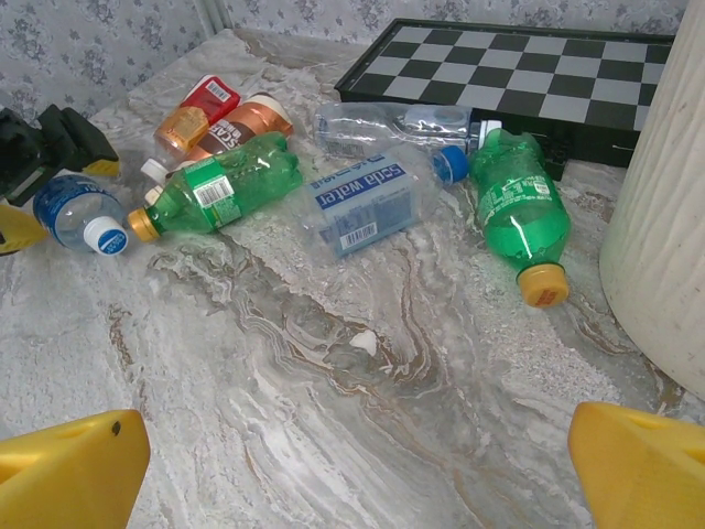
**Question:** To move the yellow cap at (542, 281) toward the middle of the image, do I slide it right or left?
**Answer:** Left.

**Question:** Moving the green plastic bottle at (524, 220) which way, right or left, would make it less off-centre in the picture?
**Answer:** Left.

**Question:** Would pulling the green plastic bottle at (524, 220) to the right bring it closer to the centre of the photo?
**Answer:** No.

